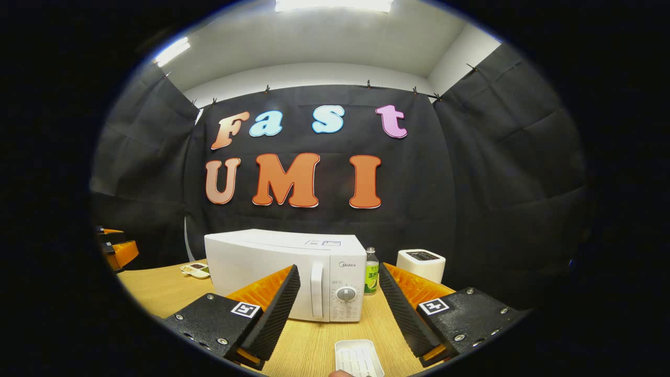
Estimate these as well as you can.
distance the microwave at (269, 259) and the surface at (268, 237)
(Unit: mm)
Approx. 162 mm
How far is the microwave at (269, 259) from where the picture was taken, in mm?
Approx. 321 mm
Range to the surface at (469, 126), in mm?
Approx. 696 mm
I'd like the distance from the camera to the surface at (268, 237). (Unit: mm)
Approx. 471 mm
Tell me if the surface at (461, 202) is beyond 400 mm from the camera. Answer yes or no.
Yes
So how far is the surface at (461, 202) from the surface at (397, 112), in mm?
Approx. 739 mm
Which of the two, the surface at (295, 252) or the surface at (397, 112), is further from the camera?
The surface at (397, 112)
